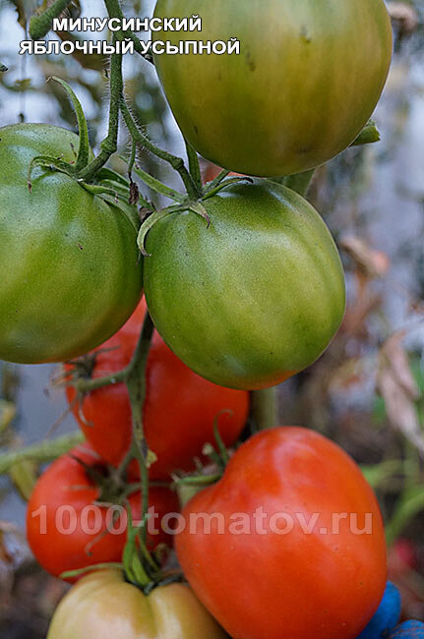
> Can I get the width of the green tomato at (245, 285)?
6.3 centimetres
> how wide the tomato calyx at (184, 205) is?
4.0 centimetres
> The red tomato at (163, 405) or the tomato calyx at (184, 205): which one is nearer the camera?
the tomato calyx
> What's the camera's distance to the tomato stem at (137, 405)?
36.8 centimetres
